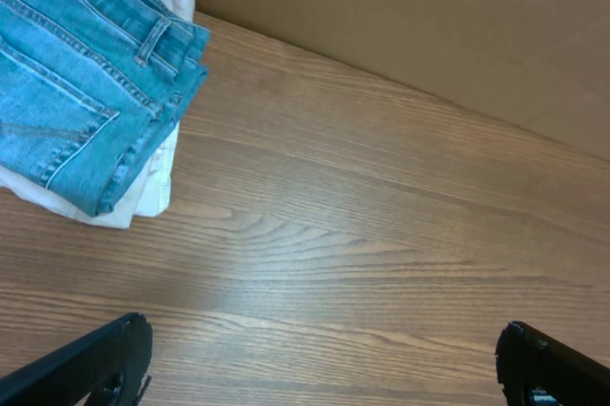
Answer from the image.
### State the lateral offset of the cream-white garment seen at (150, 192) with respect to the gripper tips. (in cm)
Left 19.6 cm.

### How should I move — left/right, up/down — so the gripper aims at the jeans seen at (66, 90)? (in cm)
Left 24.4 cm, up 1.9 cm.

### What forward distance along the tool axis separates the fingertips from the jeans? (in cm)
27.9 cm.

### Project the fingertip-to-cream-white garment vector onto the approach axis: how long is it? (in cm)
29.8 cm.

